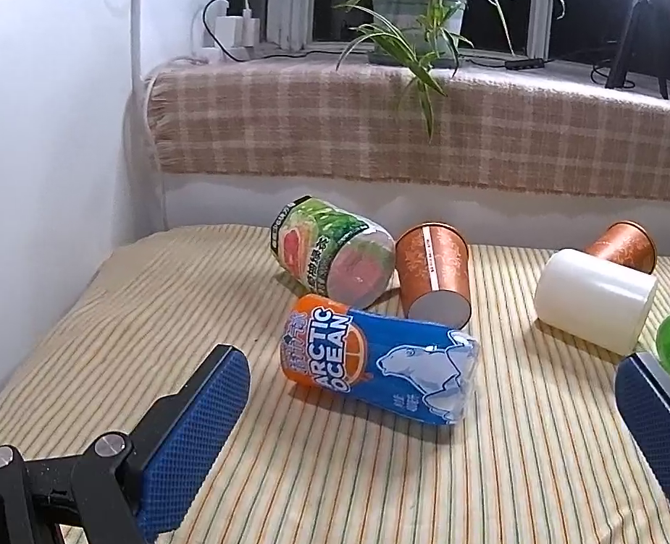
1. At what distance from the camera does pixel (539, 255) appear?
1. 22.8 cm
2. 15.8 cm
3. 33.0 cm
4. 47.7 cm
4. 47.7 cm
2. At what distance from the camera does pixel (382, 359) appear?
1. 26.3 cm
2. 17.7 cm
1. 26.3 cm
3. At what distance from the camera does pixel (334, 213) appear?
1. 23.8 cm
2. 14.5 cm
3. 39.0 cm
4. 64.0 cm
3. 39.0 cm
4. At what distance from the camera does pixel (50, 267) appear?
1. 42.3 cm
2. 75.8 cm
1. 42.3 cm
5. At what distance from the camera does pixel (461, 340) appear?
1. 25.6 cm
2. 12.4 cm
1. 25.6 cm
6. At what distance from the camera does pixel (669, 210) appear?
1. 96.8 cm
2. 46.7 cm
2. 46.7 cm
